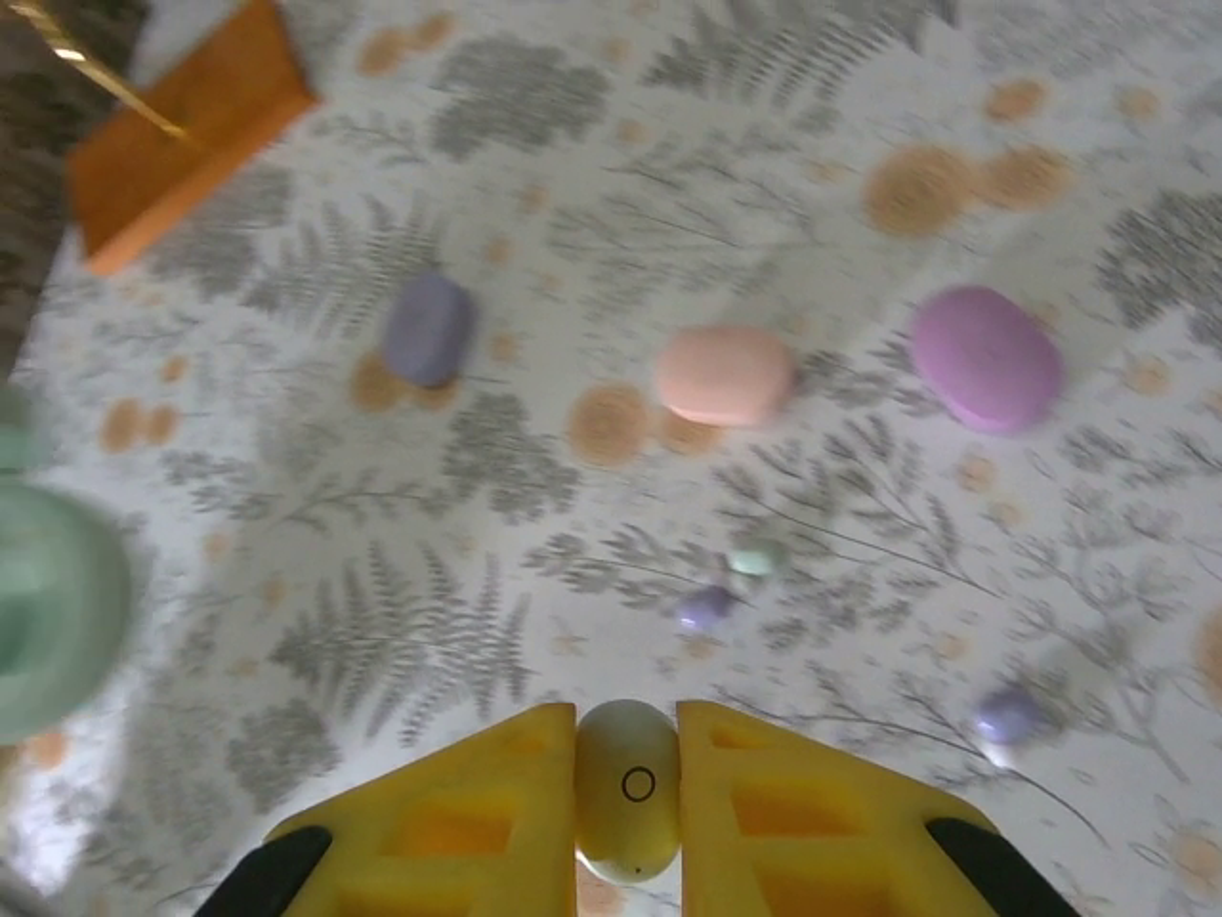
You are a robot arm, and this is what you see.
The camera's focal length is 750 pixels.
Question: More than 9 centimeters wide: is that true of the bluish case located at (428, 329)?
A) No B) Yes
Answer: A

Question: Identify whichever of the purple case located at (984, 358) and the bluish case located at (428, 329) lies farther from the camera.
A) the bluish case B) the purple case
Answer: A

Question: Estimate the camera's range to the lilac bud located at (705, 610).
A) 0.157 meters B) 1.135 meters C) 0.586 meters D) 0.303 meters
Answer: D

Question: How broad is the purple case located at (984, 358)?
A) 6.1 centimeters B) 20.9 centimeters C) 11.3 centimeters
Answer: A

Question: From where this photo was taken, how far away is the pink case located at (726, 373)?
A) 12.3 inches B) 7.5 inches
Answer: A

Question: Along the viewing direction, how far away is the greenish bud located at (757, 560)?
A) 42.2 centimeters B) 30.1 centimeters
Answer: B

